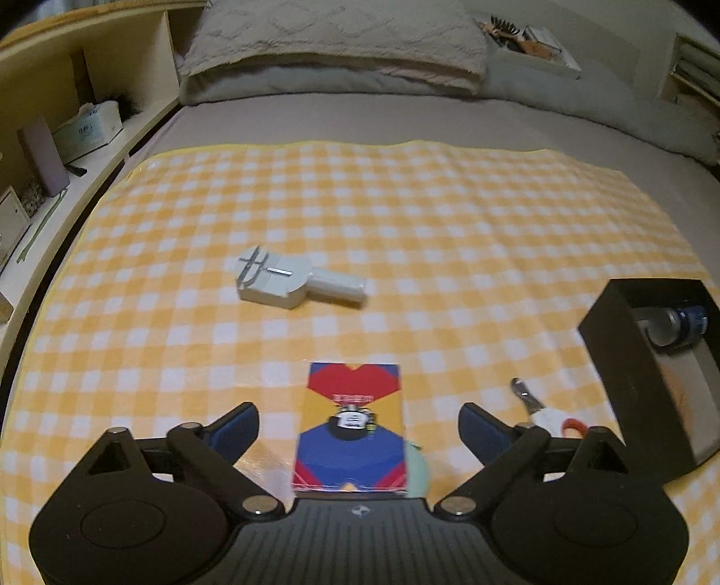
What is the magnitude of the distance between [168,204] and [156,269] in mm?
119

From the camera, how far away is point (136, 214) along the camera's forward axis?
1.088 ft

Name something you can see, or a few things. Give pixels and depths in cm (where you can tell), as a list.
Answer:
- checked cloth (405, 216): 35.9 cm
- colourful card box (353, 427)

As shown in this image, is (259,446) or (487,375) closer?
(259,446)

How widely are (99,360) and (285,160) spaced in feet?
1.130

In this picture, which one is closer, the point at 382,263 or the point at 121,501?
the point at 121,501

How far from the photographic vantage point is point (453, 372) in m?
0.246

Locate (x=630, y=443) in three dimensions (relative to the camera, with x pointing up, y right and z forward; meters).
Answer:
(-0.098, 0.221, 0.192)

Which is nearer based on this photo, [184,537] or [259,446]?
[184,537]

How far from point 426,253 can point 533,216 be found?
6.89 inches

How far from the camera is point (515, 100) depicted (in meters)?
0.686

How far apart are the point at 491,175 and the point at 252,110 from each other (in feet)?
1.587

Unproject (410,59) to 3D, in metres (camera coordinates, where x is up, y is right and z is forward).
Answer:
(0.585, 0.114, 0.574)

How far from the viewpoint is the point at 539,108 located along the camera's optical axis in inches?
27.32

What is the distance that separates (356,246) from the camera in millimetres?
324

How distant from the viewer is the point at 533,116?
64.1 cm

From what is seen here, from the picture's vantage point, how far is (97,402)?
0.645ft

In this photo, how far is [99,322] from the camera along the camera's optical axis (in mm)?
239
